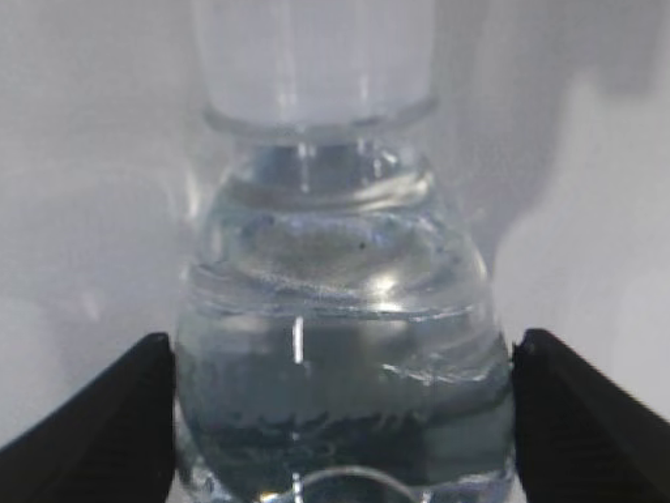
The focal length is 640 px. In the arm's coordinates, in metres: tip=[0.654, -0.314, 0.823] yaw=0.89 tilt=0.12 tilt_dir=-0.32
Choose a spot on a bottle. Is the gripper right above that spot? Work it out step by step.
Bottle: pixel (344, 409)
Going straight down, the gripper lands at: (343, 350)
Gap right in the picture ~ -0.002 m
Gap up in the picture ~ 0.005 m (measured in the arm's xy plane; from this camera angle, the point appears below the landing spot)
Picture right, in the arm's axes = (cos(yaw), sin(yaw)) = (cos(0.89), sin(0.89)) = (0.629, 0.777)
Picture up, in the arm's axes = (-sin(yaw), cos(yaw)) = (-0.777, 0.629)
Move = gap right * picture right + gap up * picture up = -0.002 * (0.629, 0.777) + 0.005 * (-0.777, 0.629) = (-0.005, 0.002) m
Target = tip + move = (0.654, -0.314) + (-0.005, 0.002) = (0.649, -0.312) m
Distance to move = sqrt((-0.005)**2 + 0.002**2) = 0.005 m
Lined up (within 0.02 m)? 0.005 < 0.02, so yes
